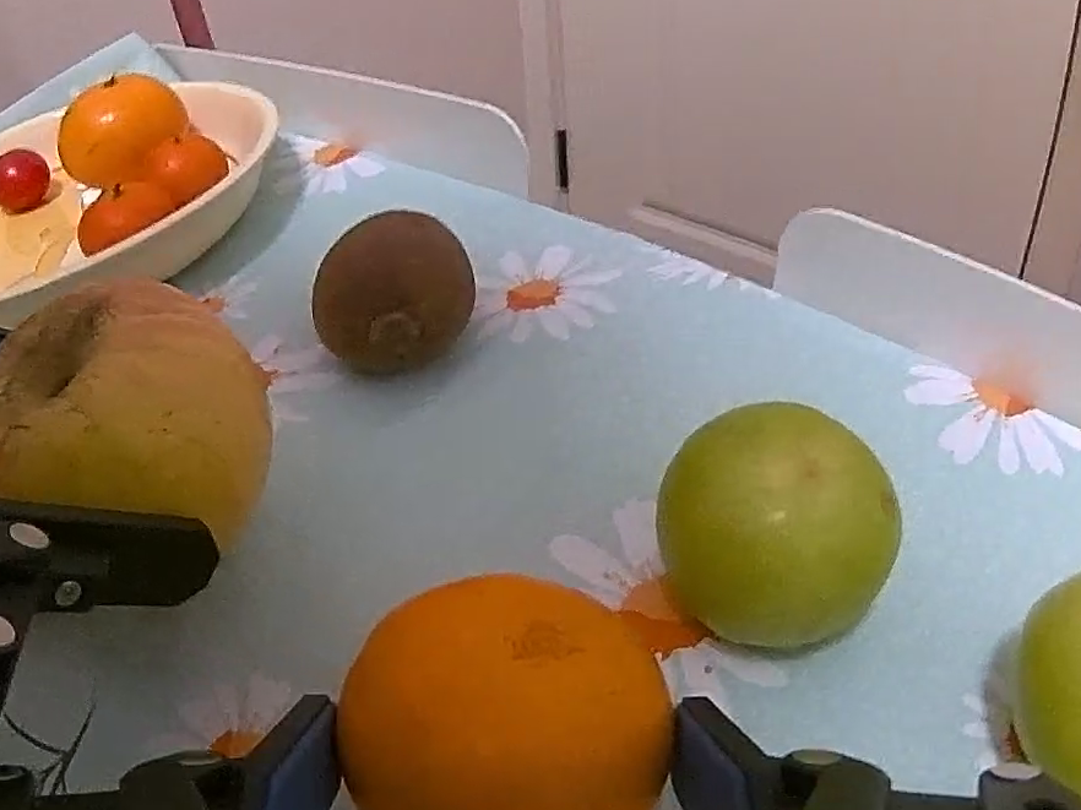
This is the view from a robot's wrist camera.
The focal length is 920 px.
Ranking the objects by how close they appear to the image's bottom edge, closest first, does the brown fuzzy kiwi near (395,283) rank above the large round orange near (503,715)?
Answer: No.
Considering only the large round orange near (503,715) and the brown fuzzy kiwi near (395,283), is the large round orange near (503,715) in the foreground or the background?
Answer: The foreground.
